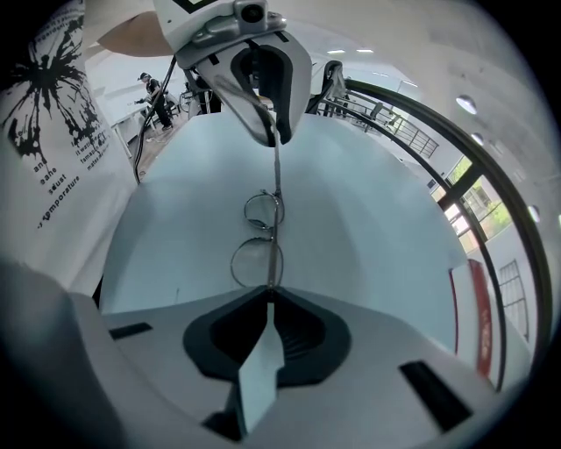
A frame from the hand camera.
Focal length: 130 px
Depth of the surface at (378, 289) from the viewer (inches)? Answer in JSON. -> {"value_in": 5.2}
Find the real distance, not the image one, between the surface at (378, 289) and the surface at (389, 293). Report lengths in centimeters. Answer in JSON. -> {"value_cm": 2.1}
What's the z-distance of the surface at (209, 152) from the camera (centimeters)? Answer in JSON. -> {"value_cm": 27.0}
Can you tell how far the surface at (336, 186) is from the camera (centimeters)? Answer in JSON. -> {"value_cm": 23.4}
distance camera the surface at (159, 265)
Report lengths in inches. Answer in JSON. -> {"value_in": 5.0}
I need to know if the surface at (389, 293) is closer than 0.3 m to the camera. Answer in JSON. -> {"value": true}
